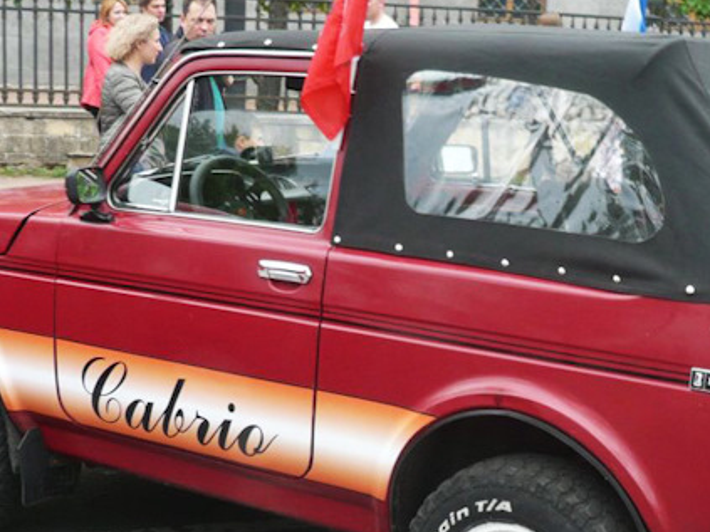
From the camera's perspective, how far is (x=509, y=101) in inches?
192

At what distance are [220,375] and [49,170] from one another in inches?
541

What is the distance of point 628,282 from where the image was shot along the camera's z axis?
4500mm

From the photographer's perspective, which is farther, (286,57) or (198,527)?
(198,527)

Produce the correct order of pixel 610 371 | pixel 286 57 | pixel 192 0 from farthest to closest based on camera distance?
1. pixel 192 0
2. pixel 286 57
3. pixel 610 371

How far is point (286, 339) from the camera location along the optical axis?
5.25 m

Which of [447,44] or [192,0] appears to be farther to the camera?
[192,0]

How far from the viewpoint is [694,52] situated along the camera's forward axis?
4.64 m

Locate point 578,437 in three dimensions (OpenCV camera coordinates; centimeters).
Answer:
(60, 46, 452)

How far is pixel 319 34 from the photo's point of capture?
5.31 m

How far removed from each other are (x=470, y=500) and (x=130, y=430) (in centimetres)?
155

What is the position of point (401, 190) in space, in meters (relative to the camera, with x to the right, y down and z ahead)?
(0.14, -0.22, 5.05)

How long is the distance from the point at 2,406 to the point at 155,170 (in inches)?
43.5

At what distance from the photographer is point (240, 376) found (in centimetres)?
540

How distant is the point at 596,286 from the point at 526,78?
675 mm

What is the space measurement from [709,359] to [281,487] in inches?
65.3

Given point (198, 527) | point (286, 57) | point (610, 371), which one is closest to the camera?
point (610, 371)

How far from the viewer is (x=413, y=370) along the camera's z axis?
492 cm

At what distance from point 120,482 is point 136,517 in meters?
0.54

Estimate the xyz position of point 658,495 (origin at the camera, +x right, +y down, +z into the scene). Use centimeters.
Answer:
(80, 60, 440)

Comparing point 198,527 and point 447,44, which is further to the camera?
point 198,527

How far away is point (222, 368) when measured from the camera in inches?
214

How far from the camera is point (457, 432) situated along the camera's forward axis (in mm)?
5010
